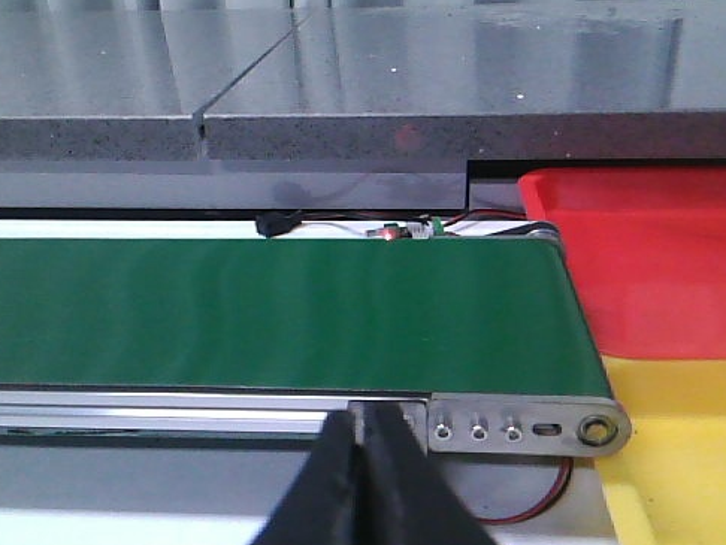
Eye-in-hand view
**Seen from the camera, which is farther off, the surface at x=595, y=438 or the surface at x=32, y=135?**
the surface at x=32, y=135

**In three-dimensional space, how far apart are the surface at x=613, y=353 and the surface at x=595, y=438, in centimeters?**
10.6 cm

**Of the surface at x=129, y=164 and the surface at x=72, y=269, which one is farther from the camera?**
the surface at x=129, y=164

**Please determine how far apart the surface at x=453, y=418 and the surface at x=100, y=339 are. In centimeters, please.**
17.2 cm

